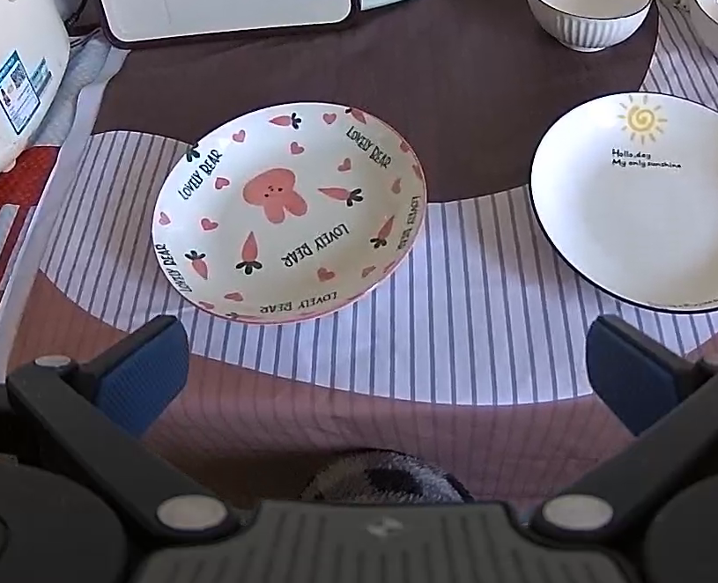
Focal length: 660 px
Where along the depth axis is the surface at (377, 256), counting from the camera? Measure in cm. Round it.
47 cm.
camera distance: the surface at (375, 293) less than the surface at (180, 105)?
Yes.
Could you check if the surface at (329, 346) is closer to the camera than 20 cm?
No.
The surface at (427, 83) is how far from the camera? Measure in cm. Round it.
59 cm.
